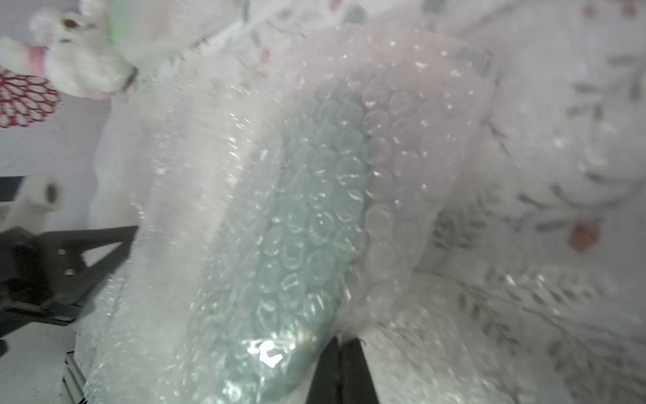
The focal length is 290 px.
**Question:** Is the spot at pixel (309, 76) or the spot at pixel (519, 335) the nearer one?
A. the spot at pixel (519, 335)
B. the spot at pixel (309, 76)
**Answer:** A

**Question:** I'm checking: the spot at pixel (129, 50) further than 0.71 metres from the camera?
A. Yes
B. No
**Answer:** B

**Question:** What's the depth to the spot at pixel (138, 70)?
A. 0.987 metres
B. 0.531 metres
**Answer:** B

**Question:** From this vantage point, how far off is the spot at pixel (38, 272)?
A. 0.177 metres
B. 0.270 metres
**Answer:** B

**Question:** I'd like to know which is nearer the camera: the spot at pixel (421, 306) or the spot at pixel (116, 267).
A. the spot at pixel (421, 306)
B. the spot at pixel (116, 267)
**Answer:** A

